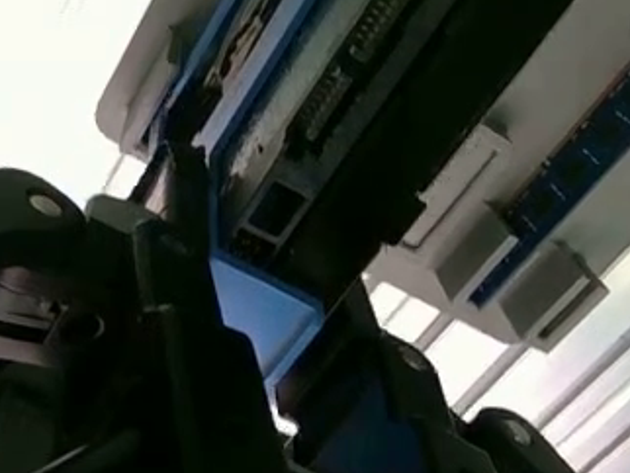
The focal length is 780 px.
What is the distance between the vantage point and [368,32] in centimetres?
11.0

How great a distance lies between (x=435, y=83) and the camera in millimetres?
108

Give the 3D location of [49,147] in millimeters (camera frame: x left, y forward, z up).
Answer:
(101, 287, 34)

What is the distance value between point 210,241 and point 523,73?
20.1cm

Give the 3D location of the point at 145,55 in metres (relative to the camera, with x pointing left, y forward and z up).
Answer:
(0.060, 0.272, 0.064)

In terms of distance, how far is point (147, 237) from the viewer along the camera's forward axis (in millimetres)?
110

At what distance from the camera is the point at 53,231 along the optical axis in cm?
9.9

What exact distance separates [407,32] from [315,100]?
0.052ft

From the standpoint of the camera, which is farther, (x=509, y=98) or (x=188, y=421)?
(x=509, y=98)

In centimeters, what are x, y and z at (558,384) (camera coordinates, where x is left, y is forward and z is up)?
(-11.2, 37.7, -6.9)

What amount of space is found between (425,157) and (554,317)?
22.6 centimetres

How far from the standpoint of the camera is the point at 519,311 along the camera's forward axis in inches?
12.94

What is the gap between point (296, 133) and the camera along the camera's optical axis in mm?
115

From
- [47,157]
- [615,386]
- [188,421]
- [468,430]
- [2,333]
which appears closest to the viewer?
[188,421]

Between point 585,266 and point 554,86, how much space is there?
0.246ft

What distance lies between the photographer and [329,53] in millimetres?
114

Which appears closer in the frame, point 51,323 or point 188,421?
point 188,421

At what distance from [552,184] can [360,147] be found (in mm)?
205

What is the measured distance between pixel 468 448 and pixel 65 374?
5.4 cm

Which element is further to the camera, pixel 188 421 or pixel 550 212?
pixel 550 212

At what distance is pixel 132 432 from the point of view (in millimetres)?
83

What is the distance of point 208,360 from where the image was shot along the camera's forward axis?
0.287 ft

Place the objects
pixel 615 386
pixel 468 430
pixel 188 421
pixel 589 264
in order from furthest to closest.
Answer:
pixel 615 386
pixel 589 264
pixel 468 430
pixel 188 421
